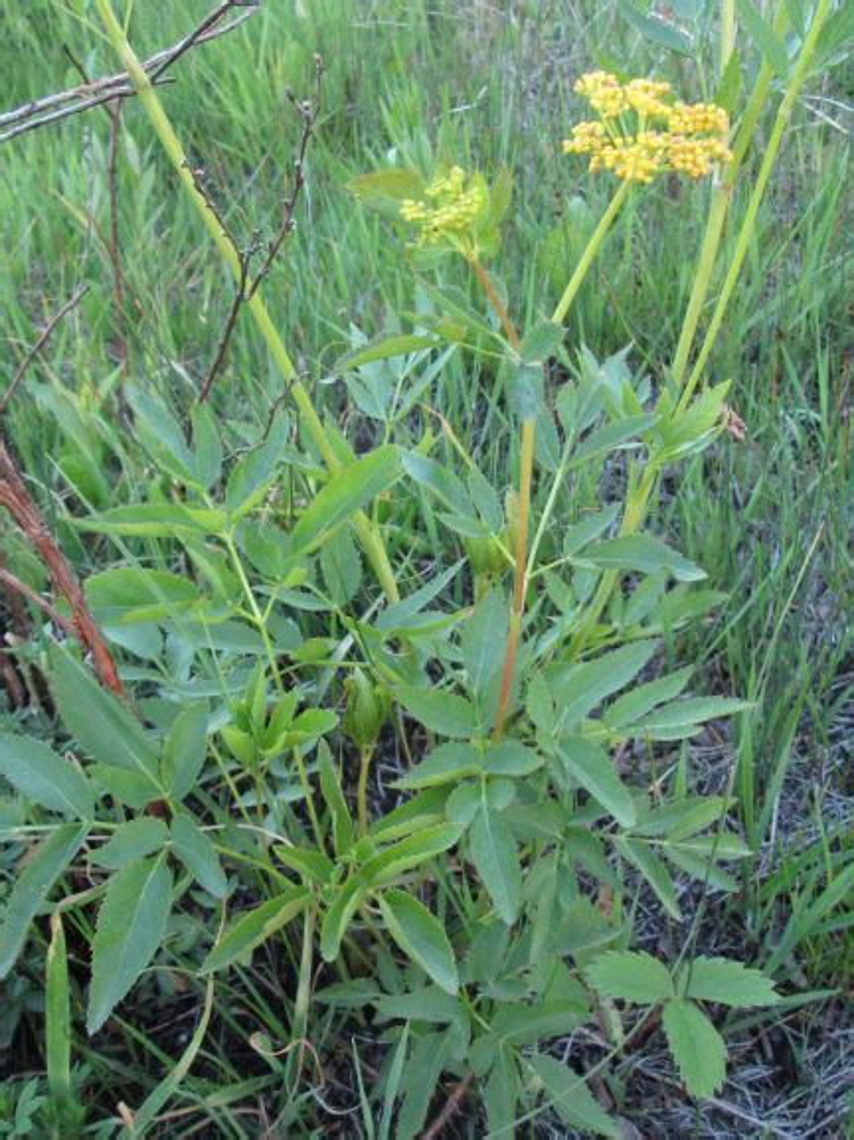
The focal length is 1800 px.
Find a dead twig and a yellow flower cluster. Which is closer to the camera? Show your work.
Dead twig: pixel (277, 238), depth ≈ 78.8 cm
Yellow flower cluster: pixel (639, 143), depth ≈ 61.8 cm
Comparison: 61.8 < 78.8
Closer to the camera: yellow flower cluster
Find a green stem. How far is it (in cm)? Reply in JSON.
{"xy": [256, 613], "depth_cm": 65.2}
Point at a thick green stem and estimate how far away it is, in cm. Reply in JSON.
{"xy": [305, 975], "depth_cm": 69.1}
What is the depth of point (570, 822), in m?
0.666
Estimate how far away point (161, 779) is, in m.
0.618
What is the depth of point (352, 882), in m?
0.634
